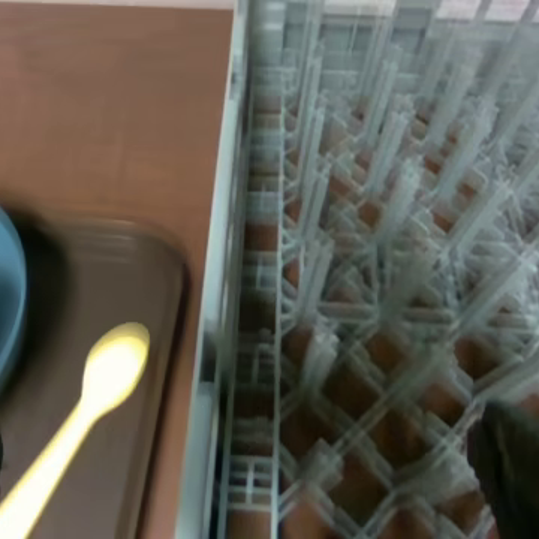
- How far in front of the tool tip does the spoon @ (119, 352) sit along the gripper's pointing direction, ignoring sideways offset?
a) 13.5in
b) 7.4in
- b
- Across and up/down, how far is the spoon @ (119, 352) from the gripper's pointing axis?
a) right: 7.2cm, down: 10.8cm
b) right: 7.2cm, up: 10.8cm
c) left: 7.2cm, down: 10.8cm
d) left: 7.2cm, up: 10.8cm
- c
